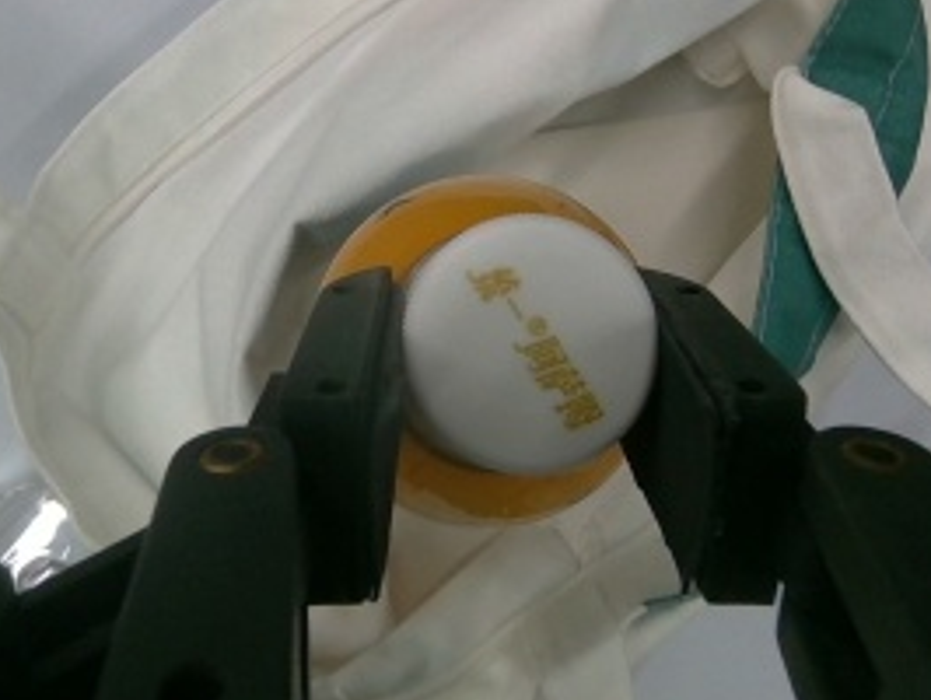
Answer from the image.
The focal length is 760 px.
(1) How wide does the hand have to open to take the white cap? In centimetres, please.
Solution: 3.0 centimeters.
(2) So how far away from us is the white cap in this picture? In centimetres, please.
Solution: 9.2 centimeters.
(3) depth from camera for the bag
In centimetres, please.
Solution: 21.8 centimeters.
